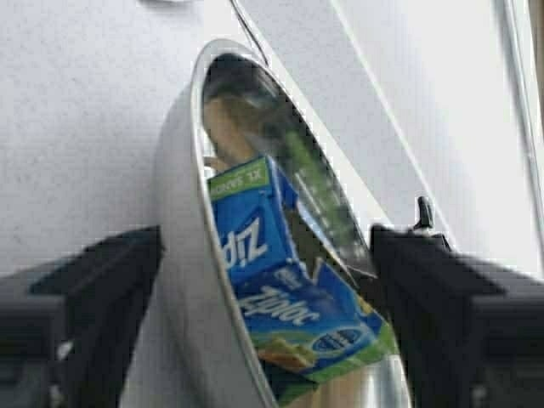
The surface at x=76, y=119 appears at a camera distance of 11.1 inches.
Looking at the surface at x=88, y=108 and the surface at x=392, y=392, the one further back is the surface at x=392, y=392.
Looking through the camera, the surface at x=78, y=162 is about 10.7 inches away.
